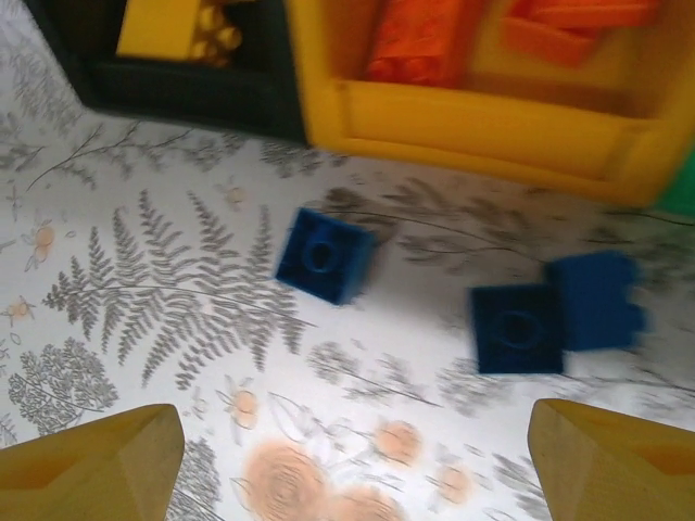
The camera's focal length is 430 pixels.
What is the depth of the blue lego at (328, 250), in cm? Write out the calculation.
Actual size ≈ 3.1 cm
Endpoints: (312, 294), (340, 221)
Size in pixels = √((340 − 312)² + (294 − 221)²) = 78 px
Depth = focal length × actual size / size in pixels = 430 × 3.1 / 78 = 17.1 cm
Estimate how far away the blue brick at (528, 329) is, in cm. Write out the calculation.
Actual size ≈ 2.9 cm
Endpoints: (474, 332), (563, 328)
Size in pixels = √((563 − 474)² + (332 − 328)²) = 89 px
Depth = focal length × actual size / size in pixels = 430 × 2.9 / 89 = 14.0 cm
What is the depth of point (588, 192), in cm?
13.9
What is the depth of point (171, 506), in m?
0.21
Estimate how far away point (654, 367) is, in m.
0.16
